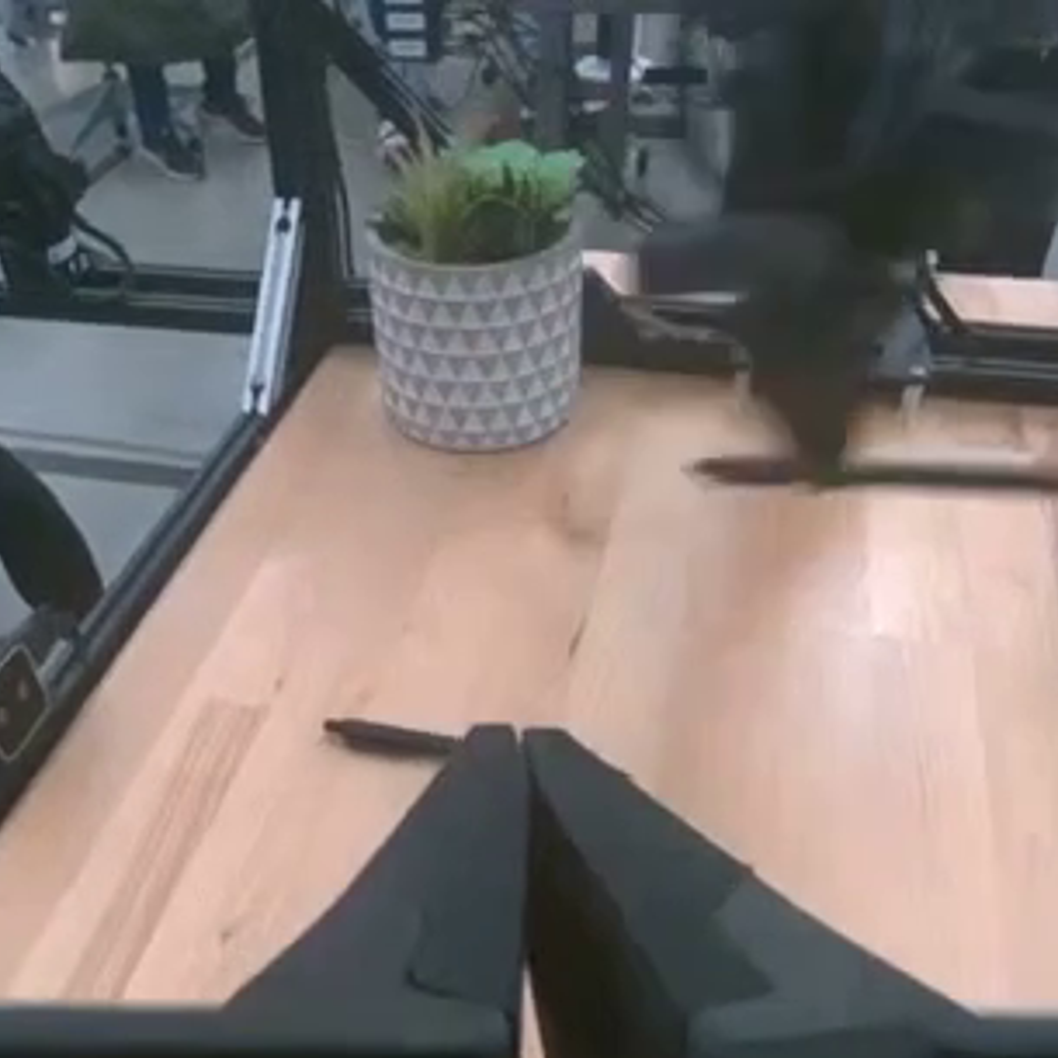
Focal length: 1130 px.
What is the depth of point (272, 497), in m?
0.693
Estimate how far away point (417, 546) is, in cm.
64.6
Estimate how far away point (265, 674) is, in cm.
57.1
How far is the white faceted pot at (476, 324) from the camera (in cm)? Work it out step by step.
Physical size ≈ 12.4 cm
Edge pixels: (377, 344), (578, 341)
Size in pixels = √((578 - 377)² + (344 - 341)²) = 201 px
Depth = focal length × physical size / size in pixels = 1130 × 12.4 / 201 = 69.7 cm
